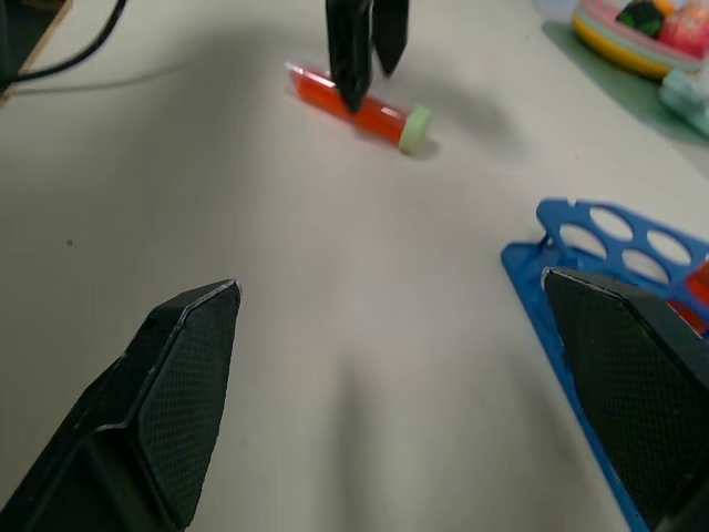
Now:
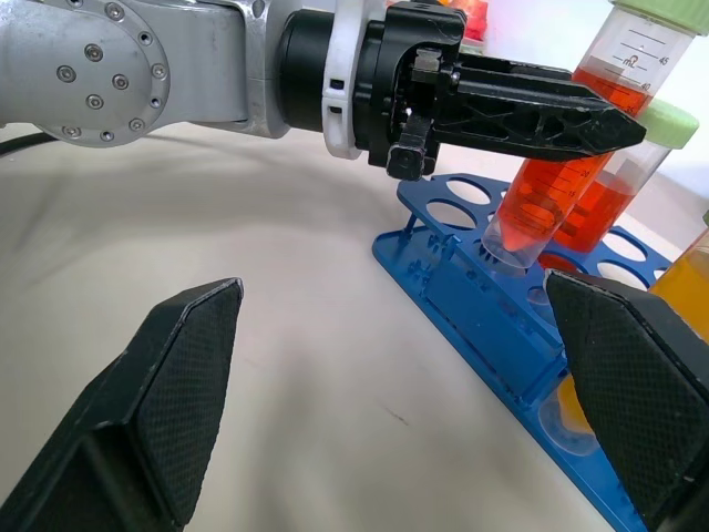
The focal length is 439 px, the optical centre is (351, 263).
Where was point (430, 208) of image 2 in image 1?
[563, 230]
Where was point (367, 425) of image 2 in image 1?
[452, 397]
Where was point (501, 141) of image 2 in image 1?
moved
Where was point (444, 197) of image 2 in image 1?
[582, 222]
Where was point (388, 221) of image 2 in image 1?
[524, 232]
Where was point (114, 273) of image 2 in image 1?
[287, 223]
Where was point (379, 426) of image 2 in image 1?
[462, 402]
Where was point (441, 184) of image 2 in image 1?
[584, 209]
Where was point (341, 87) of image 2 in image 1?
moved
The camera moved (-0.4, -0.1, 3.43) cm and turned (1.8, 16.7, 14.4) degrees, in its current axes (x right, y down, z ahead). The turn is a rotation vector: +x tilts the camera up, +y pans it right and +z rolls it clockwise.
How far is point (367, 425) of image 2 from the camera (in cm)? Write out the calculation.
In image 1: (452, 397)
Lens distortion: small
Corrected for the turn = (452, 397) rotated by (-1.8, -16.7, -14.4) degrees = (355, 394)
Disparity in y = 394 - 425 = -31 px
Pixels from centre = 394 - 263 = 131 px
Depth = (focal length * move down - pixels from centre * move ahead) / disparity = (439 * (-0.1) - 131 * 3.43) / (-31) = (-43.9 - 449.33) / (-31) = -493.23 / (-31) = 15.9 cm
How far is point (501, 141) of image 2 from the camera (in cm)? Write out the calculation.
In image 1: it moved, so can't triangulate
Depth by eye ≈ 15.5 cm
